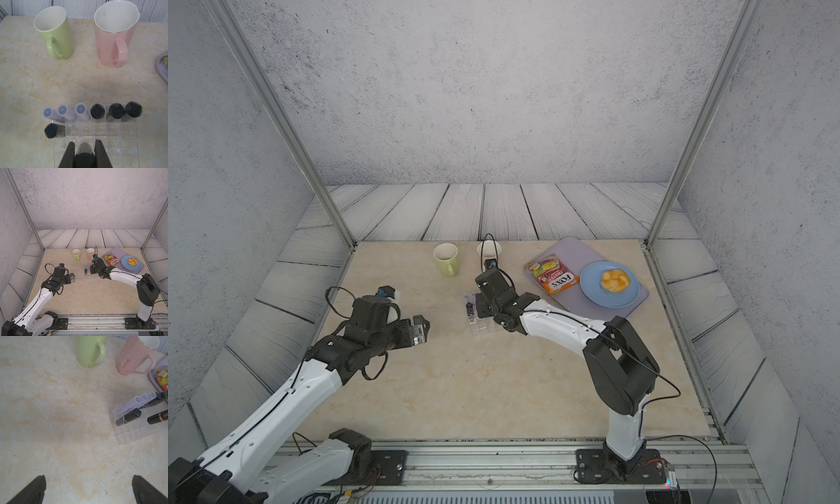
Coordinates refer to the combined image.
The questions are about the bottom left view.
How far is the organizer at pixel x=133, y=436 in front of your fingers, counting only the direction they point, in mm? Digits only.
187
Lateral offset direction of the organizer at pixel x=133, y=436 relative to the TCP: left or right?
right
